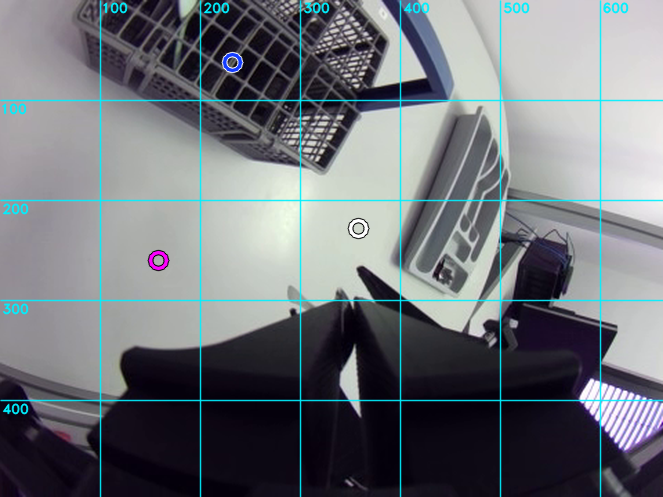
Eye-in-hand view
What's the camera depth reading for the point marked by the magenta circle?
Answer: 280 millimetres, roughly.
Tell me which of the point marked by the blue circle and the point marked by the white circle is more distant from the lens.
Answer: The point marked by the white circle, I'd say.
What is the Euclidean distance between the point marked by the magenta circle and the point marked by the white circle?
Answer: approx 283 millimetres
